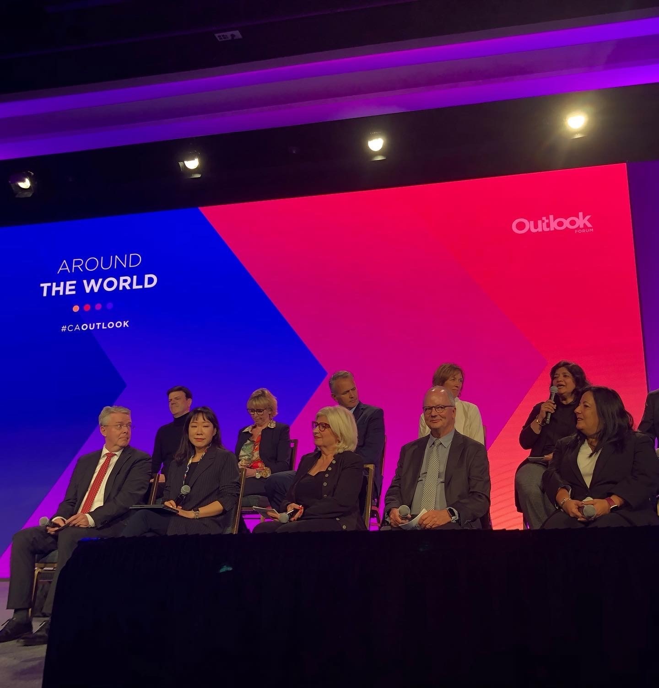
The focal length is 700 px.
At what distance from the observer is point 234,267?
18.9 feet

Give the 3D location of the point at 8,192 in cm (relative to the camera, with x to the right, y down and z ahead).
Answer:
(-288, -136, 626)

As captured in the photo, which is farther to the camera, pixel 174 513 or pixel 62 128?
pixel 62 128

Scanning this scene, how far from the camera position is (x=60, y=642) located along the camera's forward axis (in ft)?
7.21

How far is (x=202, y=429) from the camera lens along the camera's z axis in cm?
393

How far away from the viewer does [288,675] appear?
6.75ft

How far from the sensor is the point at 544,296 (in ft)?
16.8

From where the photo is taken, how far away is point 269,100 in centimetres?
548

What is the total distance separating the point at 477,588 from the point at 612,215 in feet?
12.6

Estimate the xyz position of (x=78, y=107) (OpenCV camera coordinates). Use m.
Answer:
(-2.01, -1.89, 5.58)

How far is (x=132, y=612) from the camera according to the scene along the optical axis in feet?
7.16

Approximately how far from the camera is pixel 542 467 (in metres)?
3.85

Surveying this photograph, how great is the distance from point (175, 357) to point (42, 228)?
180 cm

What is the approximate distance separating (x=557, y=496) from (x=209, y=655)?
1795 millimetres

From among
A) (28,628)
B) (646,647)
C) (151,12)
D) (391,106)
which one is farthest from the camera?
(391,106)

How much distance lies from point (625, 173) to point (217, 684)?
4.57 m

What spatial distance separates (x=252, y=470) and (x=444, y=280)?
2.04m

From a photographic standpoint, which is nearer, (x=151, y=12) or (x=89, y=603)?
(x=89, y=603)

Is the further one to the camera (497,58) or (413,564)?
(497,58)

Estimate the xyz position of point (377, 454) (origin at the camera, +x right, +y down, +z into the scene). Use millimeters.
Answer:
(307, 713, 4484)

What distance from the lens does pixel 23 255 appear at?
20.3ft

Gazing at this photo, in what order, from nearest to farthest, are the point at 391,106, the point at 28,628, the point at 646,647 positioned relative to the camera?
the point at 646,647
the point at 28,628
the point at 391,106

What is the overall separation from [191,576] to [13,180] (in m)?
4.86
